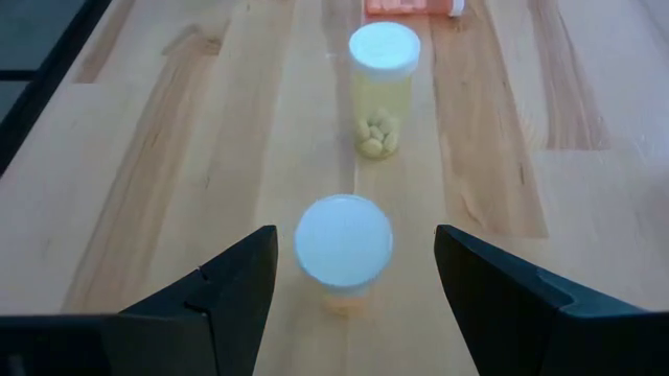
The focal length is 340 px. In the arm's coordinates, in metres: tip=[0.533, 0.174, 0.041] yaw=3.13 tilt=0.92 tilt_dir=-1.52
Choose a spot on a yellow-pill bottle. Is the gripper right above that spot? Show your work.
Yellow-pill bottle: pixel (384, 77)
Where the gripper would land: (364, 241)
Offset right in the picture ≈ 0.010 m
Offset up in the picture ≈ 0.060 m
Picture right, in the arm's axes = (cos(yaw), sin(yaw)) = (cos(3.13), sin(3.13)) = (-1.000, 0.012)
Picture up, in the arm's axes = (-sin(yaw), cos(yaw)) = (-0.012, -1.000)
Move = offset right * picture right + offset up * picture up = 0.010 * (-1.000, 0.012) + 0.060 * (-0.012, -1.000) = (-0.011, -0.060) m
Target = tip + move = (0.533, 0.174) + (-0.011, -0.060) = (0.522, 0.114) m
Distance to move = sqrt((-0.011)^2 + (-0.060)^2) = 0.061 m
Lined up (within 0.02 m)? 0.061 >= 0.02, so no
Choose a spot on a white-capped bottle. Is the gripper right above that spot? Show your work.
White-capped bottle: pixel (343, 243)
Where the gripper would land: (364, 241)
Offset right in the picture ≈ -0.007 m
Offset up in the picture ≈ -0.008 m
Picture right, in the arm's axes = (cos(yaw), sin(yaw)) = (cos(3.13), sin(3.13)) = (-1.000, 0.012)
Picture up, in the arm's axes = (-sin(yaw), cos(yaw)) = (-0.012, -1.000)
Move = offset right * picture right + offset up * picture up = -0.007 * (-1.000, 0.012) + (-0.008) * (-0.012, -1.000) = (0.007, 0.008) m
Target = tip + move = (0.533, 0.174) + (0.007, 0.008) = (0.540, 0.182) m
Distance to move = sqrt(0.007^2 + 0.008^2) = 0.011 m
Lined up (within 0.02 m)? 0.011 < 0.02, so yes
